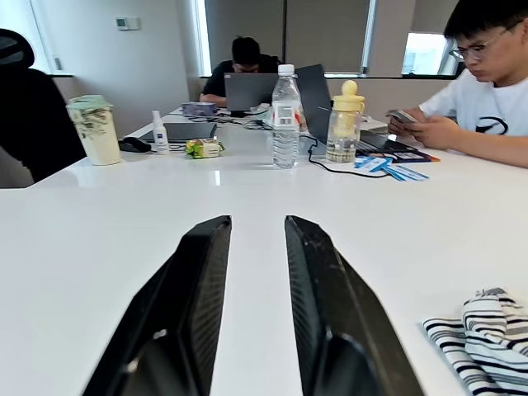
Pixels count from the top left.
The maximum extent of the cup is roughly 16.6 centimeters.
The distance from the camera to the yellow-topped jar is 64.2 centimeters.
